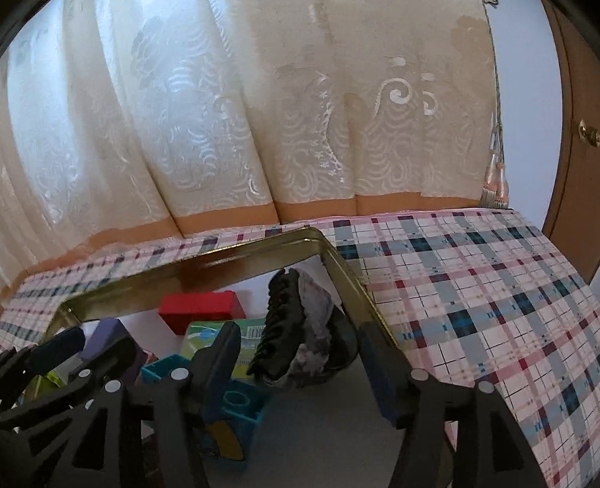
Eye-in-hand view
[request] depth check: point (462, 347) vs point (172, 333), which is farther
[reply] point (172, 333)
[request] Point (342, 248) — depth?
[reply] 258 millimeters
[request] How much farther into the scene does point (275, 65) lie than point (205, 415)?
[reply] 146 millimeters
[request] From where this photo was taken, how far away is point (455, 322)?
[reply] 158 millimeters
